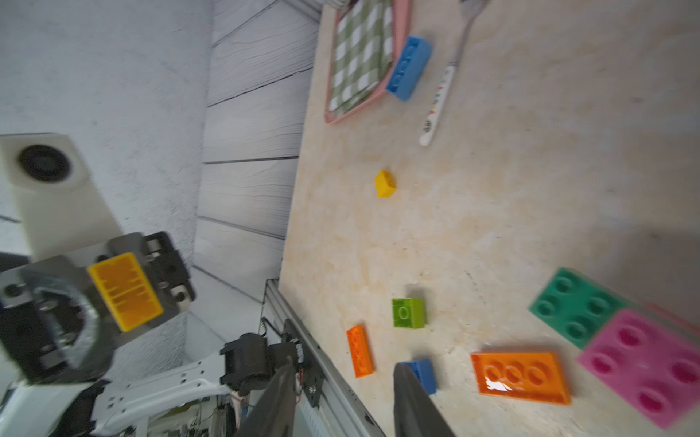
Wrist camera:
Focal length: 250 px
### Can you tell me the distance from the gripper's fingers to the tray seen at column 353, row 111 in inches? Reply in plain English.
Straight-line range from the fingertips to the tray seen at column 353, row 111: 16.8 inches.

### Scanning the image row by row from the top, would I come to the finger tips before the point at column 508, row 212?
No.

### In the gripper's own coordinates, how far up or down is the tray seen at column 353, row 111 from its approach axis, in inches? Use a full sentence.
The TCP, moving up or down in the gripper's frame to center on the tray seen at column 353, row 111, needs to go 2.8 inches up.

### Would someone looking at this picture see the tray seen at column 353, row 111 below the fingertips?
No.

